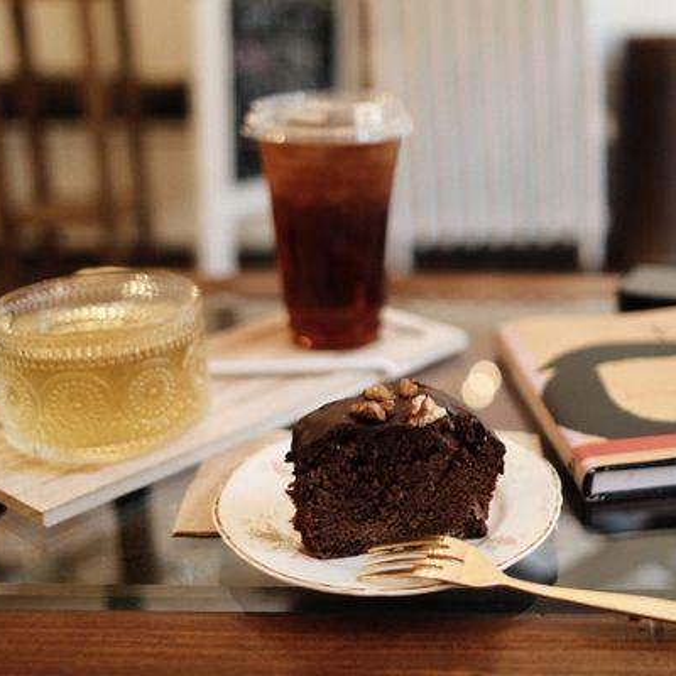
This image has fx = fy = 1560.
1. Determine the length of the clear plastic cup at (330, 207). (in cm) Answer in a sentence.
The estimate for the length of the clear plastic cup at (330, 207) is 14 centimeters.
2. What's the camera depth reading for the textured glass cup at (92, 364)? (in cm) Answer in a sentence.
From the viewpoint of this photo, the textured glass cup at (92, 364) is 73 centimeters away.
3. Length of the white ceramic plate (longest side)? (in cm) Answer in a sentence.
Taking its longest dimension, the white ceramic plate measures about 15 centimeters.
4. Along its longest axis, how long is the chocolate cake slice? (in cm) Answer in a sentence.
Measured along its longest side, the chocolate cake slice is about 9 centimeters.
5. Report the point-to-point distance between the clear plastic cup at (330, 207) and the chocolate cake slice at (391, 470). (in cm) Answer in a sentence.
The segment joining the clear plastic cup at (330, 207) and the chocolate cake slice at (391, 470) has a length of 23 centimeters.
